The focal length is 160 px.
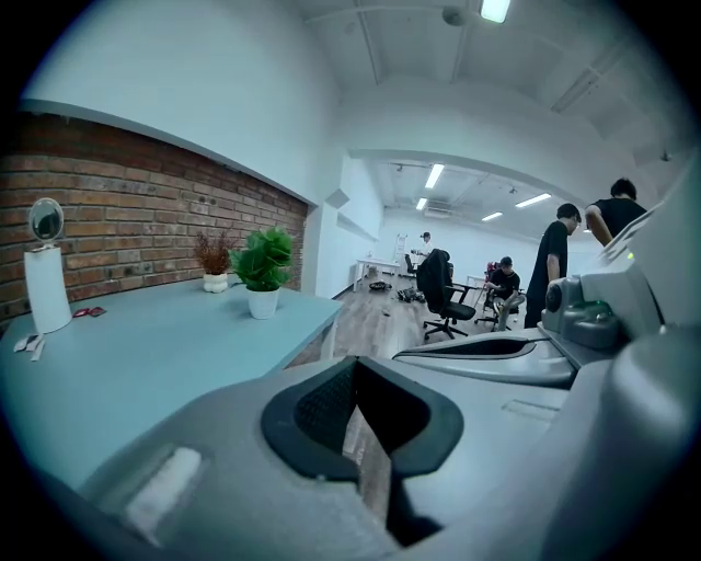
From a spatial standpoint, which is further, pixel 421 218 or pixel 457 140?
pixel 421 218

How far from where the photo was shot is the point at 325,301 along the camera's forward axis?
0.721 metres

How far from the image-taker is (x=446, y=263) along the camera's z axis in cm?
193.1

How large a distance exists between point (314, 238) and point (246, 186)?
865mm

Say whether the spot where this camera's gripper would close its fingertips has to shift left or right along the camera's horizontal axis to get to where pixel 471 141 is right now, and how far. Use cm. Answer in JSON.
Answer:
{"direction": "right", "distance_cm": 120.4}

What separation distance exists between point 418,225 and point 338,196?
13.874ft

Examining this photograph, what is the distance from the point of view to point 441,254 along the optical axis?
1.898m

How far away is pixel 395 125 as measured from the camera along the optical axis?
1373mm

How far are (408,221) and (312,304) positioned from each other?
17.498 ft

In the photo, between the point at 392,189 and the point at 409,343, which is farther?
the point at 392,189

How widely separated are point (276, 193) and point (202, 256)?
2.959 feet

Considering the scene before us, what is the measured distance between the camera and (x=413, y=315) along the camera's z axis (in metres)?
2.706

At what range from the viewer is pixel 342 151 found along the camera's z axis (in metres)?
1.495

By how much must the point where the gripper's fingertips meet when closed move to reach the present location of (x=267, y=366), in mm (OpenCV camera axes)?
(-178, 128, 179)

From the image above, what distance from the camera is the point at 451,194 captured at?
13.333ft

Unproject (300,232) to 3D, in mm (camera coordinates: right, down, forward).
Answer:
(-536, -461, 1650)

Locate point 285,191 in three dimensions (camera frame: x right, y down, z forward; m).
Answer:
(-0.540, -0.696, 1.199)

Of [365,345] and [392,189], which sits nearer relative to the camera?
[365,345]

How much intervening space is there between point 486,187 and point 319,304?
4912 millimetres

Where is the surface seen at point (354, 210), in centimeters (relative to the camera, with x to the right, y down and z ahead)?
(3.8, -115.2, 276.1)

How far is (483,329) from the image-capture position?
225.8 centimetres

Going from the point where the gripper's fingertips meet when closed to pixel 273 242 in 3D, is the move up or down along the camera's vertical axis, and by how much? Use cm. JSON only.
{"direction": "up", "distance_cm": 15.1}

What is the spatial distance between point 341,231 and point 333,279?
0.831 meters

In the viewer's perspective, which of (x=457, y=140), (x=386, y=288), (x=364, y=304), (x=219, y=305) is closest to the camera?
(x=219, y=305)

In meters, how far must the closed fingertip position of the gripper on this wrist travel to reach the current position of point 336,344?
1.673

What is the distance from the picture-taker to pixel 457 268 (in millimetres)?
4873

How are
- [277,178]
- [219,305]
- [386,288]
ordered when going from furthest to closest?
1. [386,288]
2. [277,178]
3. [219,305]
